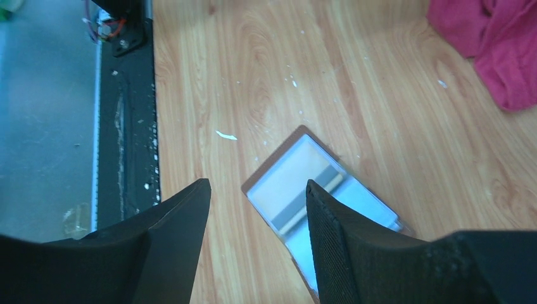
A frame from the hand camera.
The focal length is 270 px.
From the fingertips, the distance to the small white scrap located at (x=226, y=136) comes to 20.7 centimeters.
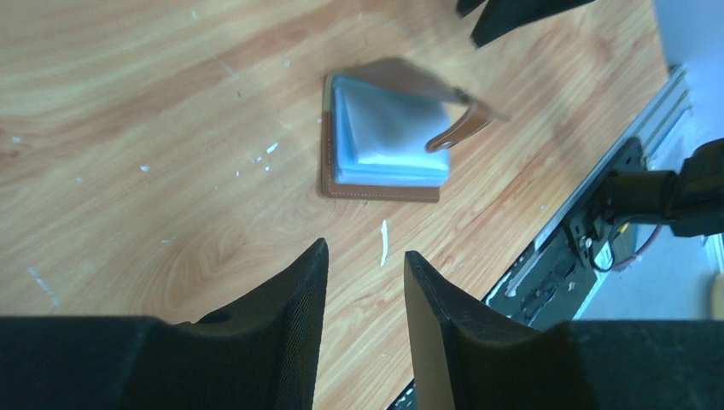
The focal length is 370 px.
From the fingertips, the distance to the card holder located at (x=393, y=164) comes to 11.2 centimeters.
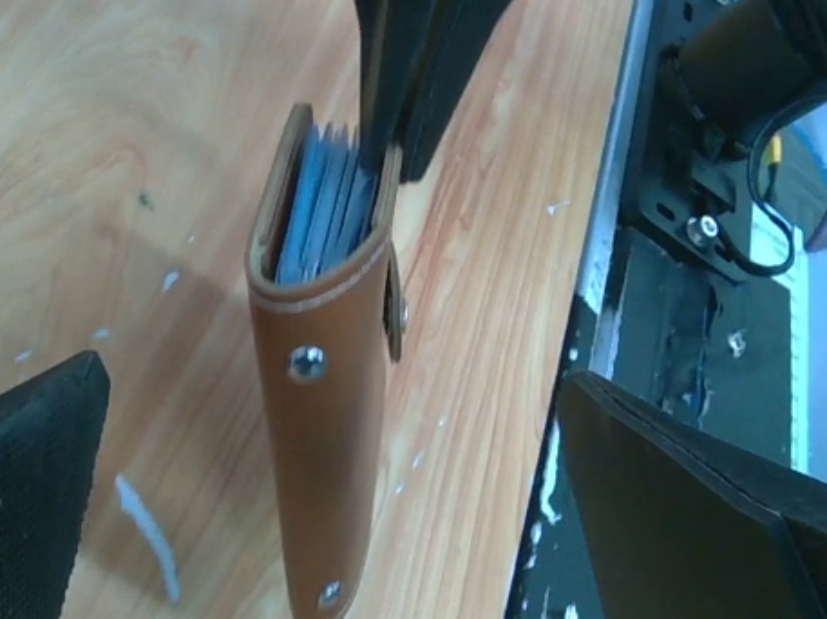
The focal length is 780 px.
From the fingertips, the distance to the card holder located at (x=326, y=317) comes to 2.9 centimeters.
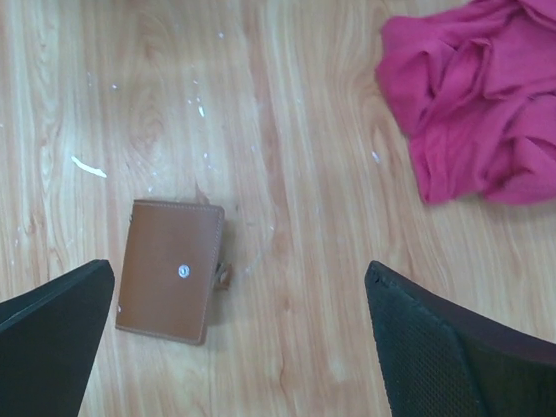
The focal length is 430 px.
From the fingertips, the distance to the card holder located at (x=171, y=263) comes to 19.0 centimeters.
